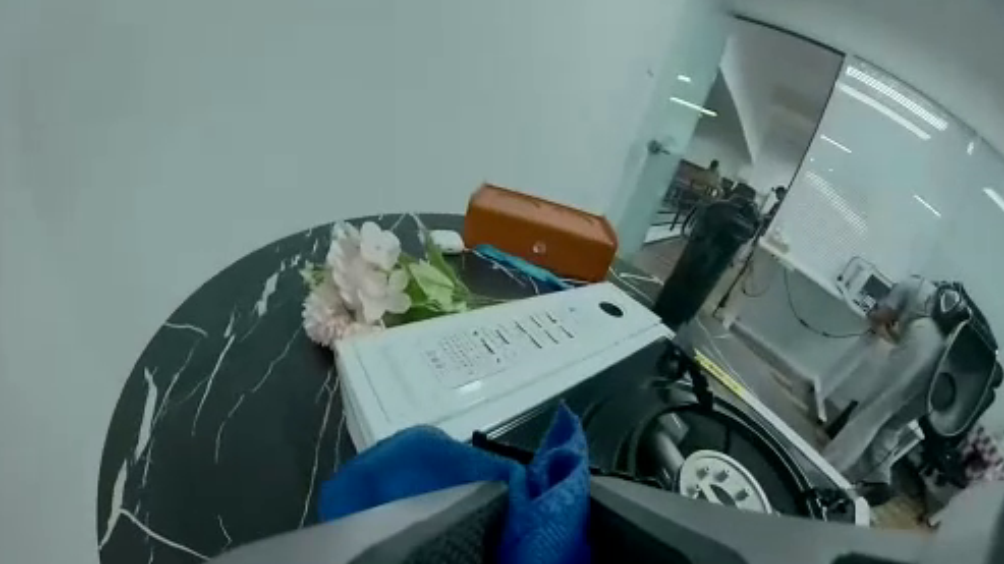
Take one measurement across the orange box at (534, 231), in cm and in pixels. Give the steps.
Real span ≈ 24.5 cm
Endpoints: (466, 211), (614, 256)
Apparent span = sqrt((614 - 466)^2 + (256 - 211)^2) = 155 px
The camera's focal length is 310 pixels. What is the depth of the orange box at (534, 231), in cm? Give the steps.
Distance = focal length * real span / apparent span = 310 * 24.5 / 155 = 49.0 cm
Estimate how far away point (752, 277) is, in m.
1.78
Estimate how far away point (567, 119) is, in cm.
114.0
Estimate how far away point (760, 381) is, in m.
0.40
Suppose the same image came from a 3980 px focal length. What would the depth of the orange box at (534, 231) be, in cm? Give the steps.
Distance = focal length * real span / apparent span = 3980 * 24.5 / 155 = 629.1 cm
